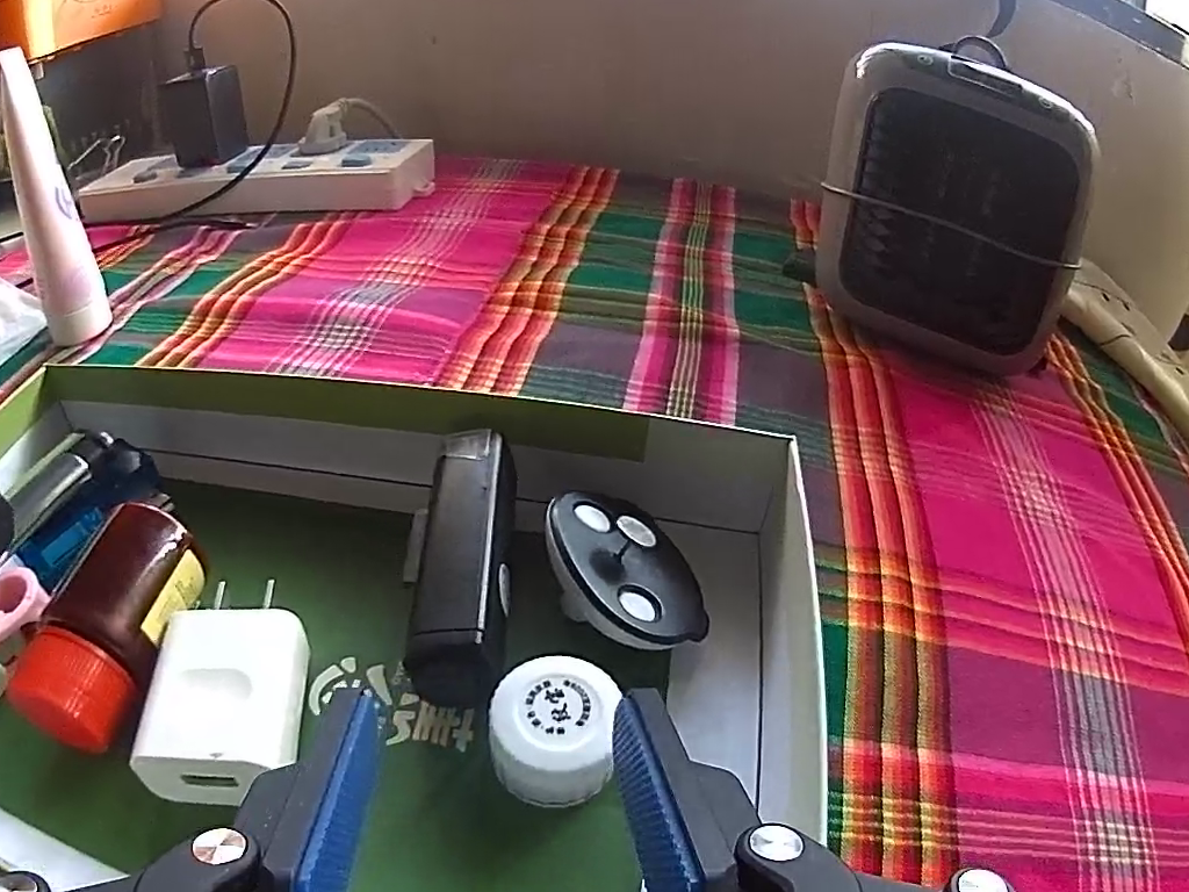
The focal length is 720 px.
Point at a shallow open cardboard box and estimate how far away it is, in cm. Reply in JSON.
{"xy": [797, 562], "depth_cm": 14.7}
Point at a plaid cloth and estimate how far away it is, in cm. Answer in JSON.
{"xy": [1017, 562], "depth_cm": 18.4}
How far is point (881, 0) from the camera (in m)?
0.31
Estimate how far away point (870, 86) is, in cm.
21.7
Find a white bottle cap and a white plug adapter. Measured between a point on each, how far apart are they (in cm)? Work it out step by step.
White bottle cap: pixel (555, 728), depth ≈ 13.3 cm
White plug adapter: pixel (222, 697), depth ≈ 13.6 cm
Difference across the image ≈ 6.7 cm
Depth difference = 13.6 - 13.3 = 0.3 cm
Straight-line distance = √(difference across the image² + depth difference²) = √(6.7² + 0.3²) = 6.7 cm
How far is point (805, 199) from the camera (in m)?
0.42
